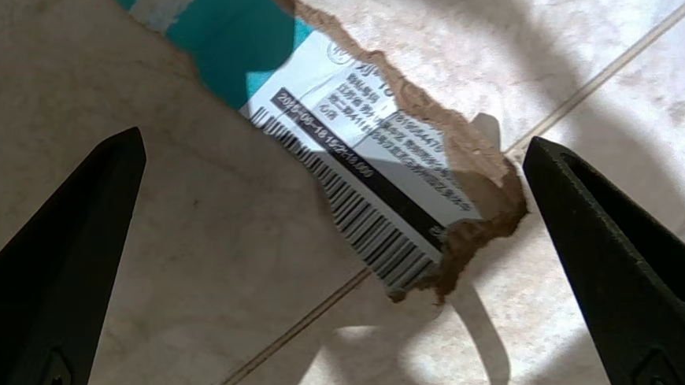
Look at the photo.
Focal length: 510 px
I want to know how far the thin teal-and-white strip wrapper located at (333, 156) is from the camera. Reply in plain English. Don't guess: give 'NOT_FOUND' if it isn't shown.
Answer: Relative to the camera, the thin teal-and-white strip wrapper located at (333, 156) sits at a depth of 0.131 meters.
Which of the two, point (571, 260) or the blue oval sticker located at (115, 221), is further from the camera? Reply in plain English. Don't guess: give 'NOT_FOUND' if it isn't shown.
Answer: NOT_FOUND
